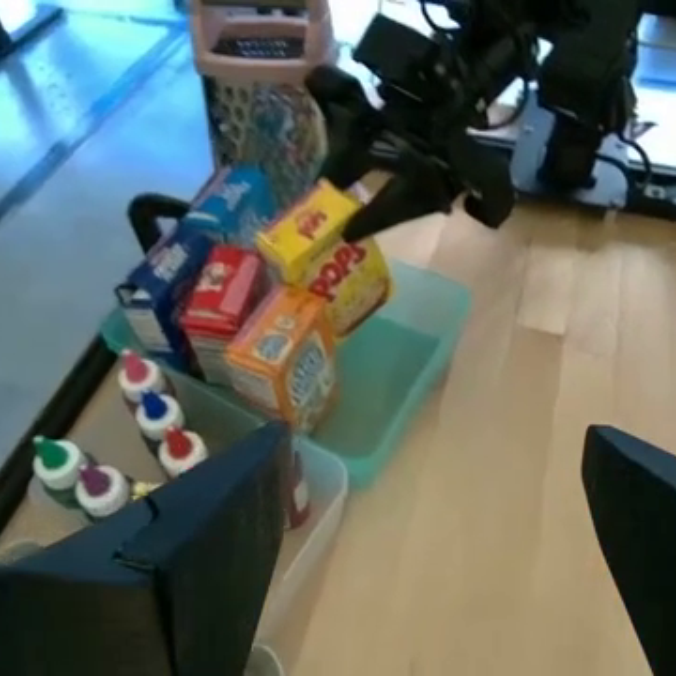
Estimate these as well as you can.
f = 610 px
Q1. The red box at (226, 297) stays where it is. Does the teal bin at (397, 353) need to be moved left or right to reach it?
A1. Left.

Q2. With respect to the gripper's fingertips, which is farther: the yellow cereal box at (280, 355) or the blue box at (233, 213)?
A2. The blue box.

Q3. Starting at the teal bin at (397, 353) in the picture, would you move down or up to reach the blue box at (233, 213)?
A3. Up.

